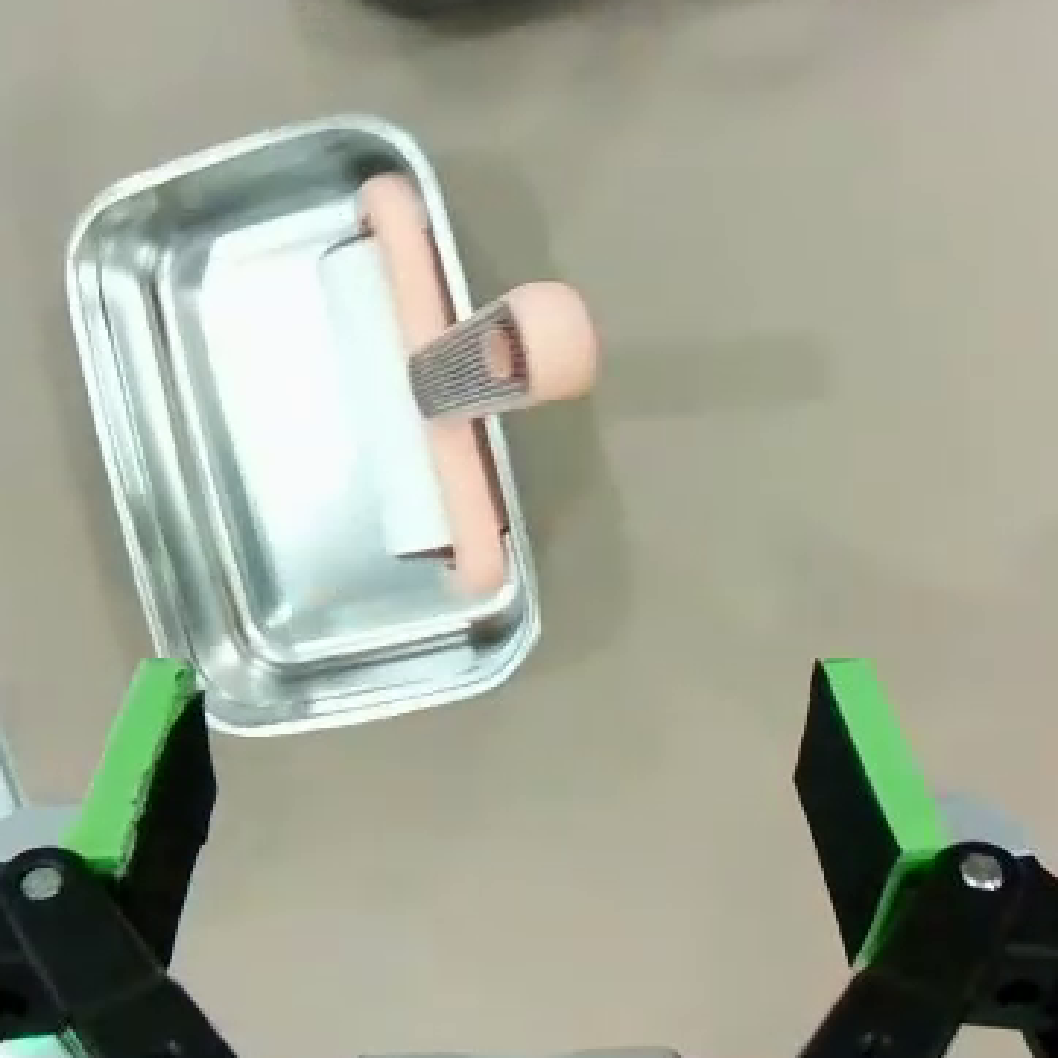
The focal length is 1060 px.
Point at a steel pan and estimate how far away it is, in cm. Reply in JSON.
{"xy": [220, 547], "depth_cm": 37.1}
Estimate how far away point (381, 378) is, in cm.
32.7
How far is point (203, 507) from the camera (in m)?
0.37
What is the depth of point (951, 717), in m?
0.36
